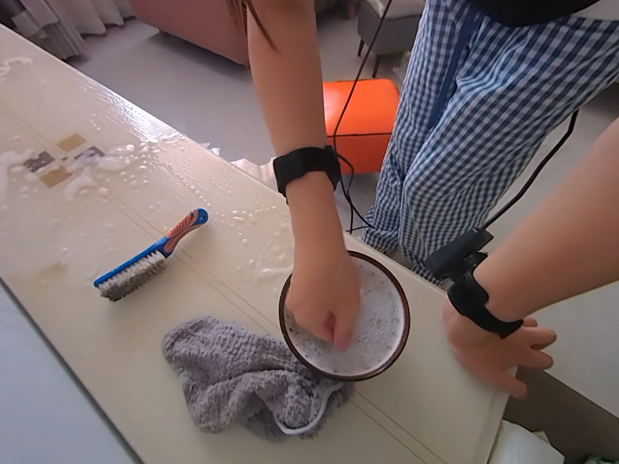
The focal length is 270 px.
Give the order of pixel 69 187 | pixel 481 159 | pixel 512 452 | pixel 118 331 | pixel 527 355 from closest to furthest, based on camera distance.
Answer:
1. pixel 512 452
2. pixel 527 355
3. pixel 118 331
4. pixel 481 159
5. pixel 69 187

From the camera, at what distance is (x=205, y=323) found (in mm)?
327

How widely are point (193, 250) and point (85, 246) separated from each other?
6.12 inches

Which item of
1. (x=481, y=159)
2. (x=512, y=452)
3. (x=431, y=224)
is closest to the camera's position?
(x=512, y=452)

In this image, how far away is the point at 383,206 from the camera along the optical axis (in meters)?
0.760

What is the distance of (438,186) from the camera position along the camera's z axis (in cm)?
47.1

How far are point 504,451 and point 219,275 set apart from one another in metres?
0.369

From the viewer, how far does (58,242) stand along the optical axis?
15.75 inches

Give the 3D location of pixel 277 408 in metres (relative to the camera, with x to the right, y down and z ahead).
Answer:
(-0.030, 0.168, 0.260)

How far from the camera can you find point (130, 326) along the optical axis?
34.4cm

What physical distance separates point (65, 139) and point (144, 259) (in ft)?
1.217

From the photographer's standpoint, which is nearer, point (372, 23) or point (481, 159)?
point (481, 159)

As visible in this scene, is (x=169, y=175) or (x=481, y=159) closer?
(x=481, y=159)

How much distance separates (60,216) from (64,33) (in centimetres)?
182.1

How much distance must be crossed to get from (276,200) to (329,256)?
0.231 meters

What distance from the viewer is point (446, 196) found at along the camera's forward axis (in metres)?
0.485

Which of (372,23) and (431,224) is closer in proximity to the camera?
(431,224)

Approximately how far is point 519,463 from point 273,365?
0.838ft

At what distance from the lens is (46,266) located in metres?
0.376

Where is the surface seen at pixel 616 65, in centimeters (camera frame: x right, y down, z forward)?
(32.4, -17.6, 28.9)

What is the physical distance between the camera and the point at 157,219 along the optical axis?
422 millimetres

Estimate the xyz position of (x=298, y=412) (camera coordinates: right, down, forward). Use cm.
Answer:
(-1.0, 16.6, 25.1)

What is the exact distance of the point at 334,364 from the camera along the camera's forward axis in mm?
265
